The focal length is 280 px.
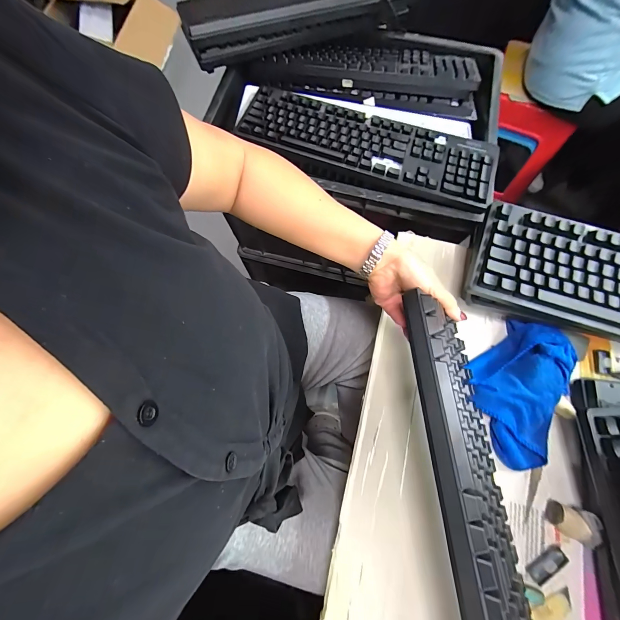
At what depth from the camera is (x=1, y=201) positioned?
11.9 cm

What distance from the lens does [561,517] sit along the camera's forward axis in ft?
1.17

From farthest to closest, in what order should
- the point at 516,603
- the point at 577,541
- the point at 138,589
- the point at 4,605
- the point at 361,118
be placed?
the point at 361,118, the point at 577,541, the point at 516,603, the point at 138,589, the point at 4,605

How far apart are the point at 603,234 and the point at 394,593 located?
535mm

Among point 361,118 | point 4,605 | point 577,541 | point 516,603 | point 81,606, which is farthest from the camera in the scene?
point 361,118

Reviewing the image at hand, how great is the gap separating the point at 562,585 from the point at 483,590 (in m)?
0.23

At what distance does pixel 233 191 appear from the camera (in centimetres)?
31.5

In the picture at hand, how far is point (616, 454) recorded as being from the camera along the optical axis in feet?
1.09

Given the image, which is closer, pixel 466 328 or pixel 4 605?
pixel 4 605

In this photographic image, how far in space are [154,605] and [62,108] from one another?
0.887 ft

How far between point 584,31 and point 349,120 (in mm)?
710

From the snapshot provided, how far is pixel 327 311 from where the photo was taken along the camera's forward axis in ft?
1.84

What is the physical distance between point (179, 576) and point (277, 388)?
15.2cm

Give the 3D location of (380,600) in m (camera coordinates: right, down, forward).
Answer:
(0.087, 0.358, 0.350)

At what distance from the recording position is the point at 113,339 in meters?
0.14

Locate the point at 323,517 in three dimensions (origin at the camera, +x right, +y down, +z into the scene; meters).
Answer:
(0.019, 0.310, 0.424)

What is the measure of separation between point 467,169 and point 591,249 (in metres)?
0.21

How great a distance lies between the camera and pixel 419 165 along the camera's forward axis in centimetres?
48.1

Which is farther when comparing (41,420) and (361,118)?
(361,118)

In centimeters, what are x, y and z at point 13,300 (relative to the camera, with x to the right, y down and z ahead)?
(-11.3, -0.4, 10.9)

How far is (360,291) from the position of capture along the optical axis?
829 mm

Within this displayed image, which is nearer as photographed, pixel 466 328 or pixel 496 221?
pixel 496 221

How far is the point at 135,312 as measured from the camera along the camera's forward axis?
0.489 feet
